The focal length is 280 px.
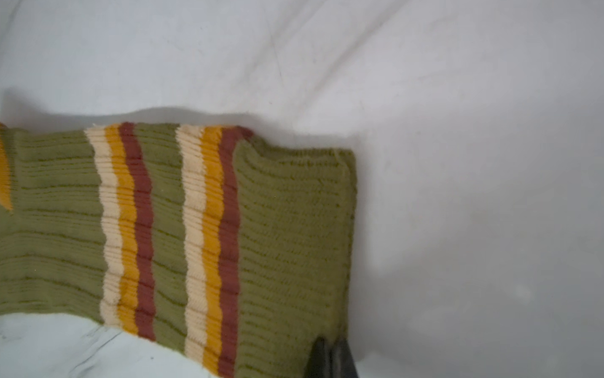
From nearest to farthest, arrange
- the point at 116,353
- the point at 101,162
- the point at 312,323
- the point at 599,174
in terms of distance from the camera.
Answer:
the point at 599,174 → the point at 312,323 → the point at 101,162 → the point at 116,353

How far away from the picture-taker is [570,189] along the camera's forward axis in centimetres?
7.1

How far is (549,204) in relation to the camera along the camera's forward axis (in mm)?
73

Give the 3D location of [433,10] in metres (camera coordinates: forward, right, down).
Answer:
(0.078, 0.038, -0.048)

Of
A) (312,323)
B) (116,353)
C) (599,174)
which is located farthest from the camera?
(116,353)

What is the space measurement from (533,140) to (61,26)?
19.0cm

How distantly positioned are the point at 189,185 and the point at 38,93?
103mm

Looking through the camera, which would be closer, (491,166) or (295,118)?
(491,166)

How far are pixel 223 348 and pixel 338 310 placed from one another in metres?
0.052

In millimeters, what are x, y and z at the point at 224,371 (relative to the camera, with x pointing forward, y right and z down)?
(116, -30, 68)

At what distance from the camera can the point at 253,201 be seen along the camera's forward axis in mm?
100

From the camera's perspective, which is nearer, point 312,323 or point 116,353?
point 312,323

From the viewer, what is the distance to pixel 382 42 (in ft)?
0.277

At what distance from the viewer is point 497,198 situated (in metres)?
0.078

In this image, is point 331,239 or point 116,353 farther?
point 116,353

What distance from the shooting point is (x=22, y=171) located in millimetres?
145

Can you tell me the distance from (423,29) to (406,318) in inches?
3.38

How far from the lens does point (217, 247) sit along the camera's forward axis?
0.360 feet

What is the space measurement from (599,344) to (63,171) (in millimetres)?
205

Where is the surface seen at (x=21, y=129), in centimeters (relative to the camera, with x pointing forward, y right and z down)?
(14.8, -13.2, -2.6)

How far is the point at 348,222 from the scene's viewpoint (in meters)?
0.091

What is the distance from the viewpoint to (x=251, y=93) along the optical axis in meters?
0.104

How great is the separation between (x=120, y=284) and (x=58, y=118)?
80 millimetres
